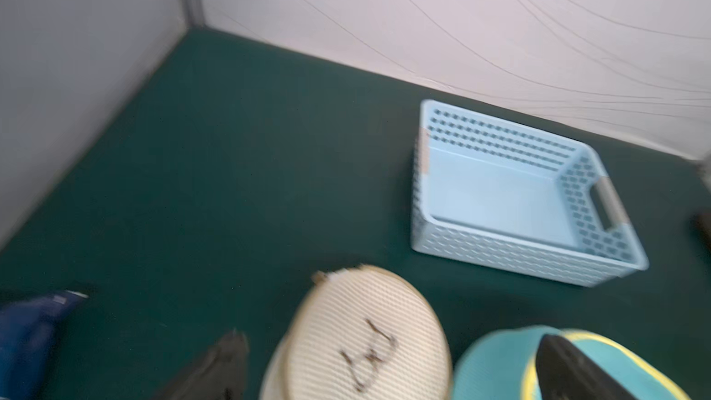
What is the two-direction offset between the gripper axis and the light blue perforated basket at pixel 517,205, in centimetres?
right 20.2 cm, down 17.0 cm
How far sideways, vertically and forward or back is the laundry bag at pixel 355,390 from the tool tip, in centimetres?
left 2.8 cm, down 16.1 cm, forward 8.4 cm
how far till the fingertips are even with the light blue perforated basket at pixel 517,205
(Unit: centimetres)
35.9 cm
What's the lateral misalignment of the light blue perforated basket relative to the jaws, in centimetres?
right 20.2 cm
